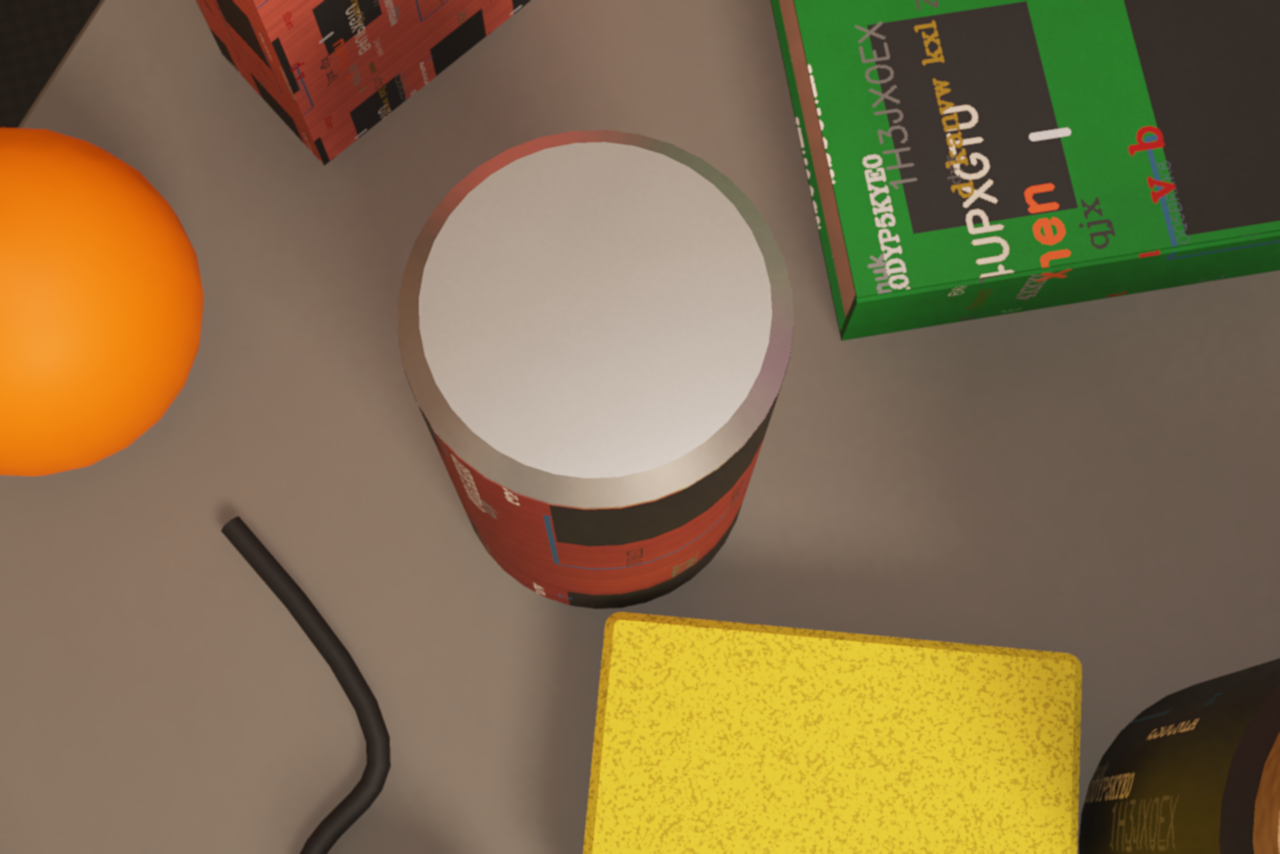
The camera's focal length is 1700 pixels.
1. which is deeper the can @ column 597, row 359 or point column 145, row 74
point column 145, row 74
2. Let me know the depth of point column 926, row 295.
38.2 centimeters
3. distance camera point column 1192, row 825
29.9 centimeters
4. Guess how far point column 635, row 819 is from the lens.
35.3 centimeters
